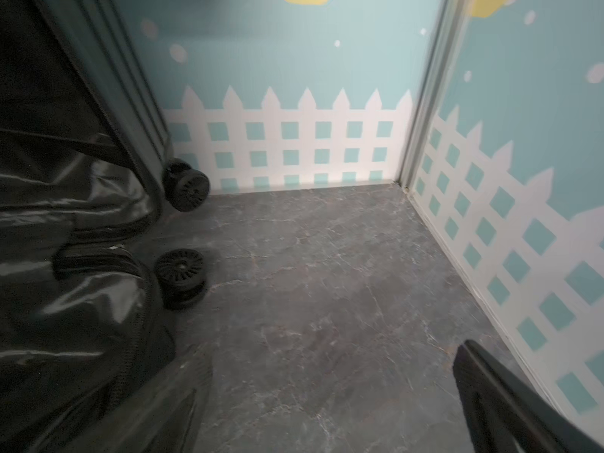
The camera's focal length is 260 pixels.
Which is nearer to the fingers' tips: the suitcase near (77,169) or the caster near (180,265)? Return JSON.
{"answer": "caster"}
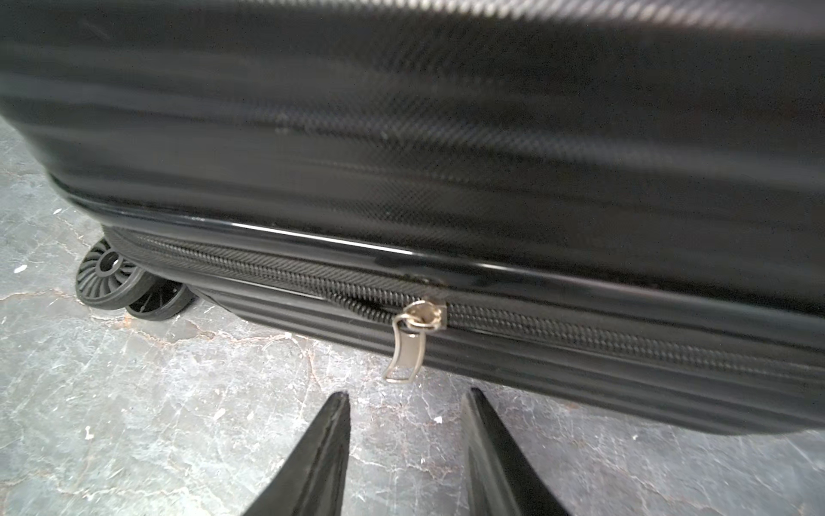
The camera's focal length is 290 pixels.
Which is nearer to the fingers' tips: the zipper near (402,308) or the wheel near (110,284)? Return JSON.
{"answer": "zipper"}
